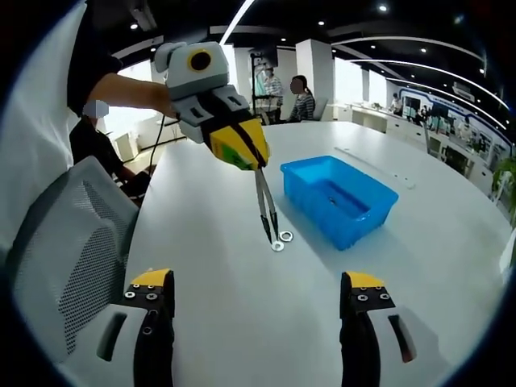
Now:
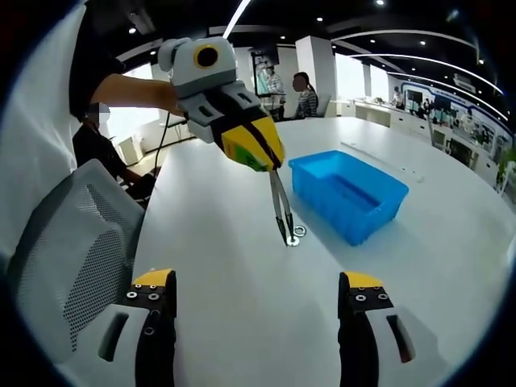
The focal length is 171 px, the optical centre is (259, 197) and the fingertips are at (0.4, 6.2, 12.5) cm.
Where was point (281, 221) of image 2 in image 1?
[266, 220]
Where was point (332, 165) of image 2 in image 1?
[324, 170]
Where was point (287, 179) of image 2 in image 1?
[278, 183]
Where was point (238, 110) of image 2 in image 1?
[227, 112]
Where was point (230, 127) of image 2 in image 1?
[218, 128]
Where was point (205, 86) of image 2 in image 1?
[197, 89]
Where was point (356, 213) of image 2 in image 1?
[345, 218]
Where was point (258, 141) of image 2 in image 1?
[244, 141]
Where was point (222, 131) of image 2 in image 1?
[210, 131]
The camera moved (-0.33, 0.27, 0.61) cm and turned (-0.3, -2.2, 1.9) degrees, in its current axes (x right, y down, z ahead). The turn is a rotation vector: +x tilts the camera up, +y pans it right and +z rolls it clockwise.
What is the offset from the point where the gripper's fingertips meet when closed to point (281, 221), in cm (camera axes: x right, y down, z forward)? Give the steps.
Match in image 1: (266, 220)
Lens distortion: small
Without the rotation = (266, 220) rotated by (0.3, 2.2, -1.9) degrees = (273, 219)
Disparity in x = 273 − 281 = -8 px, too small to triangulate
Estimated depth ≈ 17.4 cm
Right of the camera ≈ 2.4 cm
Down from the camera ≈ 2.5 cm
Offset = (right, down, depth) − fingertips = (2.4, 2.5, 17.4) − (0.4, 6.2, 12.5) = (2.0, -3.7, 4.9) cm
Between the fingers? no
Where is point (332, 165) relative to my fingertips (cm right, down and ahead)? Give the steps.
Match in image 1: (324, 170)
Lens distortion: small
Without the rotation = (324, 170) rotated by (0.3, 2.2, -1.9) degrees = (331, 166)
Disparity in x = 331 − 332 = -1 px, too small to triangulate
Estimated depth ≈ 30.6 cm
Right of the camera ≈ 14.3 cm
Down from the camera ≈ -6.1 cm
Offset = (right, down, depth) − fingertips = (14.3, -6.1, 30.6) − (0.4, 6.2, 12.5) = (13.9, -12.3, 18.1) cm
Between the fingers? no
